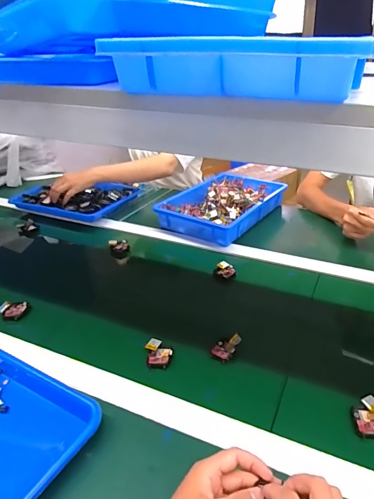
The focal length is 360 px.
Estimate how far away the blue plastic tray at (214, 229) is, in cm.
106.5
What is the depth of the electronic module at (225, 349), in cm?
59.7
